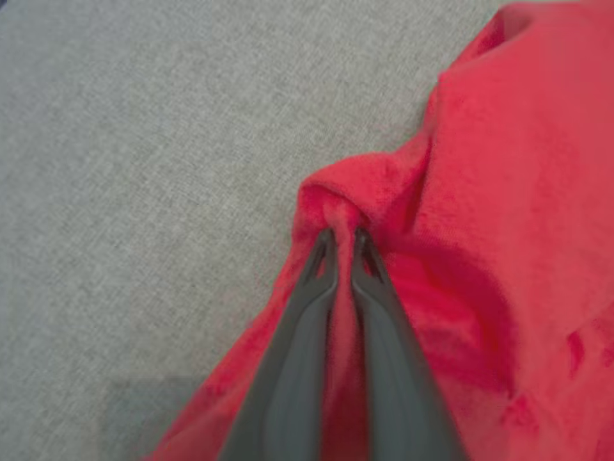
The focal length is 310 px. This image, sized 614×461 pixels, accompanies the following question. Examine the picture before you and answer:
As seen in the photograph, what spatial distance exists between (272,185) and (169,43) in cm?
8.5

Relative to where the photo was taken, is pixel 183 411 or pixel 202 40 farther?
pixel 202 40

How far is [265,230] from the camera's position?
0.126m

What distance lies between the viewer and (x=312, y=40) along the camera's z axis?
13.8cm

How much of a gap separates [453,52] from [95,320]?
0.188 metres

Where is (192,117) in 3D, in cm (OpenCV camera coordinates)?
(-4.9, -4.8, 13.6)

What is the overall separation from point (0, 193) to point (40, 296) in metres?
0.051

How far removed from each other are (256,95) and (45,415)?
150 mm

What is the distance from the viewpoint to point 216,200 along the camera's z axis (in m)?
0.129

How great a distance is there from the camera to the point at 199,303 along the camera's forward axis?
123mm

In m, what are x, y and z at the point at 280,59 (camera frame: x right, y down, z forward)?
(-0.012, -0.076, 0.137)

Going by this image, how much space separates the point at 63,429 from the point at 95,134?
0.117m

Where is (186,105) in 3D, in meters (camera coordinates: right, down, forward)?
(-0.052, -0.054, 0.137)

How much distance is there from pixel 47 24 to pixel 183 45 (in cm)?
7.9

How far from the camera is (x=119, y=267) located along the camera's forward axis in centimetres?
12.7

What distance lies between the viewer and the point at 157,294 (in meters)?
0.124

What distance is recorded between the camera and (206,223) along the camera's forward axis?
127mm

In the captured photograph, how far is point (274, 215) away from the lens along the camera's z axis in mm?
126

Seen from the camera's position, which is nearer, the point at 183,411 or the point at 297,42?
the point at 183,411

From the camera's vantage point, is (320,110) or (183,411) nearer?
(183,411)

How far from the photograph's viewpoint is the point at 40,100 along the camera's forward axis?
146 mm
